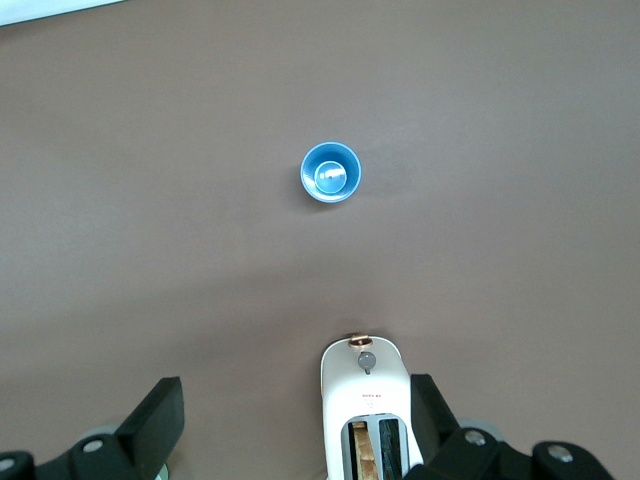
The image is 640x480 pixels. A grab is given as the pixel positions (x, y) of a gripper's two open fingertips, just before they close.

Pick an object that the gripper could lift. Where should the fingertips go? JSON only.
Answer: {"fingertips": [[333, 139], [356, 196]]}

